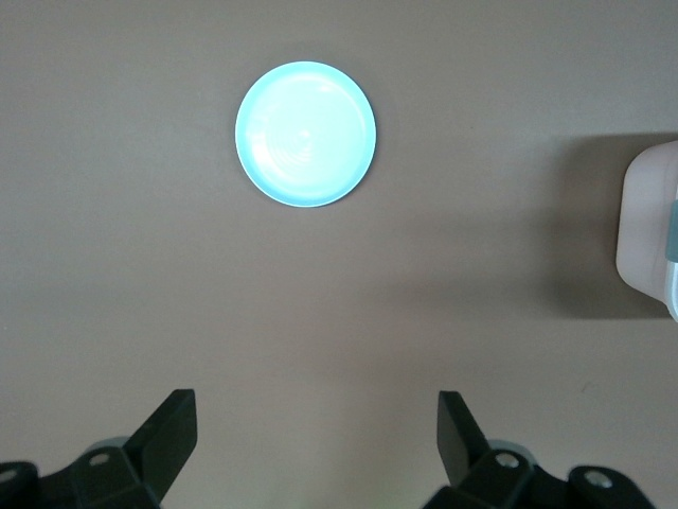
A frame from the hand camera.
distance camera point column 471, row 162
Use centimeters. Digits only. 55.8
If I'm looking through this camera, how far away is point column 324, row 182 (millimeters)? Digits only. 564
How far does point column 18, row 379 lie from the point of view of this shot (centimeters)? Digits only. 63.6
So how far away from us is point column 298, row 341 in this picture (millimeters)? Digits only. 613
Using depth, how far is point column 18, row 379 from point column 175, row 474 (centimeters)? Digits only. 68.6
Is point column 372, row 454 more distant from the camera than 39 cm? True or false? True
